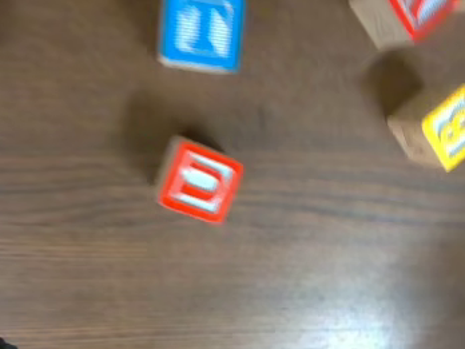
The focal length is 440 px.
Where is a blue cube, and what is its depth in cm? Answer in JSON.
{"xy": [203, 6], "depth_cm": 17.5}
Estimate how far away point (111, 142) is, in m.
0.210
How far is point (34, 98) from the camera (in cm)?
19.7
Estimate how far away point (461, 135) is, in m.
0.216
